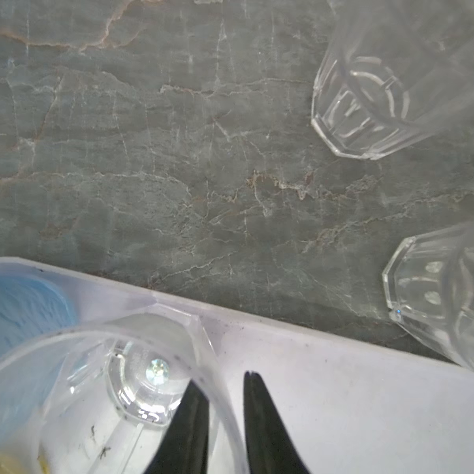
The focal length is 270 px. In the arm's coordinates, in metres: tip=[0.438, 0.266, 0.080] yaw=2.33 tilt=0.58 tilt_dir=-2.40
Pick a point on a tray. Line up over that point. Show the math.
Tray: at (379, 410)
Where the gripper would land: (225, 340)
Gap right in the picture ≈ 0.094 m
Gap up in the picture ≈ -0.038 m
Picture right, in the arm's axes = (cos(yaw), sin(yaw)) = (cos(2.33), sin(2.33)) = (-0.688, 0.725)
Picture up, in the arm's axes = (-sin(yaw), cos(yaw)) = (-0.725, -0.688)
Move = gap right · picture right + gap up · picture up = 0.094 · (-0.688, 0.725) + (-0.038) · (-0.725, -0.688) = (-0.037, 0.094) m
Goal = tip + move = (0.438, 0.266) + (-0.037, 0.094) = (0.401, 0.360) m
Length of the move = √((-0.037)² + 0.094²) = 0.101 m
Already lined up (within 0.02 m)? 0.101 ≥ 0.02, so no
